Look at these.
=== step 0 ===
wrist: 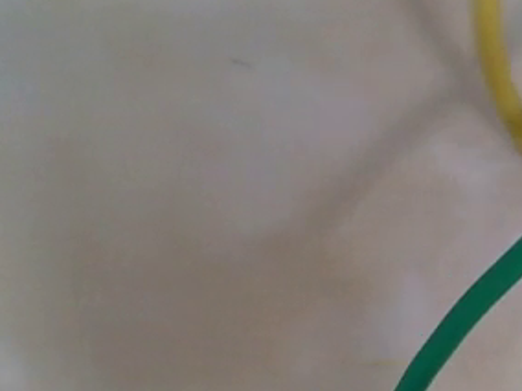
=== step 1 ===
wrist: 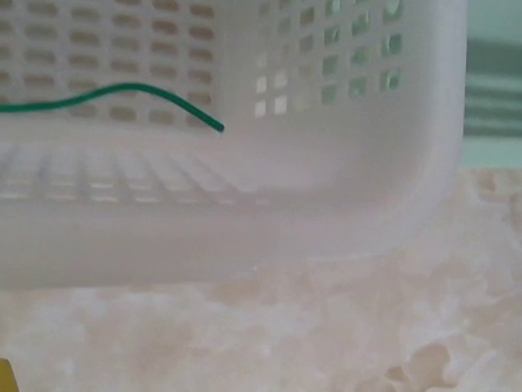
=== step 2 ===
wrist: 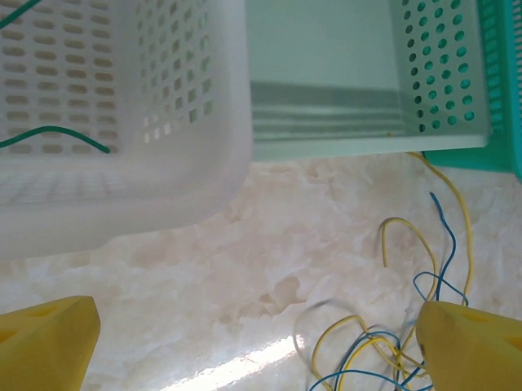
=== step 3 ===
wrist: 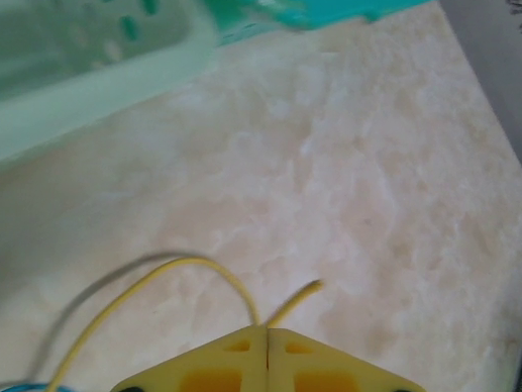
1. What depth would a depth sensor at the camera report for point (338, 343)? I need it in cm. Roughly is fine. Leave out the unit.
23
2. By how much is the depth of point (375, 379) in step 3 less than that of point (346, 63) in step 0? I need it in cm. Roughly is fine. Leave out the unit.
2
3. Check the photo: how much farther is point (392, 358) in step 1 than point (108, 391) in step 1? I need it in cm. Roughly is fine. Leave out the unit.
5
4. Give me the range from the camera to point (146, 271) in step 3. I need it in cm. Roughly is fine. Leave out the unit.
17
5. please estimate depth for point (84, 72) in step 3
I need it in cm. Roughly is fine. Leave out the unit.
16
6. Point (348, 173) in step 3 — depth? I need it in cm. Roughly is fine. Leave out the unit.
27
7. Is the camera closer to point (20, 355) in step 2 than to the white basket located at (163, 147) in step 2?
Yep
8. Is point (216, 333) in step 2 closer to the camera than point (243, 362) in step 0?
Nope
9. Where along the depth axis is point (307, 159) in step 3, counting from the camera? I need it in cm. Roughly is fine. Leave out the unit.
25
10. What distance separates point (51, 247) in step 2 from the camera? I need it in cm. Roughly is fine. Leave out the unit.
11
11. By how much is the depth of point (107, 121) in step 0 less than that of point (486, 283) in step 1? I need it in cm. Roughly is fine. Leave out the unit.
19
